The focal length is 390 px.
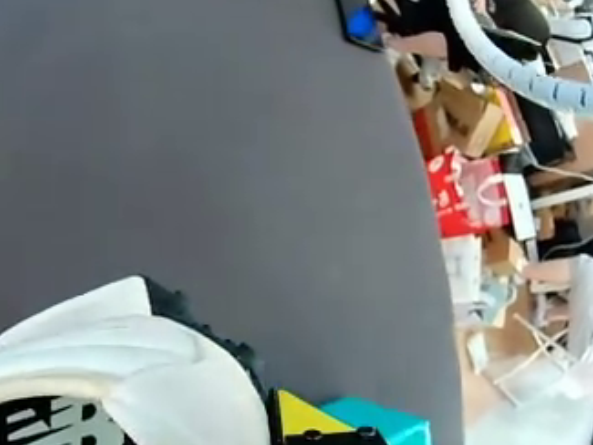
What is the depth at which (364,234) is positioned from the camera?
0.511 metres

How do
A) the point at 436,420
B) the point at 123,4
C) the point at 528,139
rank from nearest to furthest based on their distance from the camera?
the point at 123,4 < the point at 436,420 < the point at 528,139

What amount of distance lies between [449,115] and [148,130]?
149.2cm

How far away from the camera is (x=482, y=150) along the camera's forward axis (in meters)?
1.590

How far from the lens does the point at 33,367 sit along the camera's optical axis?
6.9cm

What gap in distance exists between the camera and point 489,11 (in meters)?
1.435

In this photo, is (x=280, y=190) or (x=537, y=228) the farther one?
(x=537, y=228)

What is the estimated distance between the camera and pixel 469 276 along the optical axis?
4.321 ft

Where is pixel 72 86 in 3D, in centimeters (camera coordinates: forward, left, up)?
(36.4, 24.8, 15.9)

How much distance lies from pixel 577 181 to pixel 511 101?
84.1 centimetres

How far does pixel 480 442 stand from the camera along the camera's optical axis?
5.394 feet

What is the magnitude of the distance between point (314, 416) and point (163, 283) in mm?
312

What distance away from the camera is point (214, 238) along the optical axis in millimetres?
412

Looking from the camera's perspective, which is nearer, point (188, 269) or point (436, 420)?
point (188, 269)

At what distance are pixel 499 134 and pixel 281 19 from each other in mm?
1386

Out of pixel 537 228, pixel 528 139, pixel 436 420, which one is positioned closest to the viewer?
pixel 436 420

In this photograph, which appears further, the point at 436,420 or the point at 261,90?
the point at 436,420

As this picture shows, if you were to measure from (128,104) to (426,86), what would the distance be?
166.5 cm

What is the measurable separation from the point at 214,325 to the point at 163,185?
161mm

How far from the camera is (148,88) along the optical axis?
1.339 feet

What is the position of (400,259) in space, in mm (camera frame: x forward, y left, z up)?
(536, -149, -52)

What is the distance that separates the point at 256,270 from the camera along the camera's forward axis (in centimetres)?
42.8

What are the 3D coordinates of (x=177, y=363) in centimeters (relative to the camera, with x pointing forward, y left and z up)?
(8.2, 2.7, -3.3)
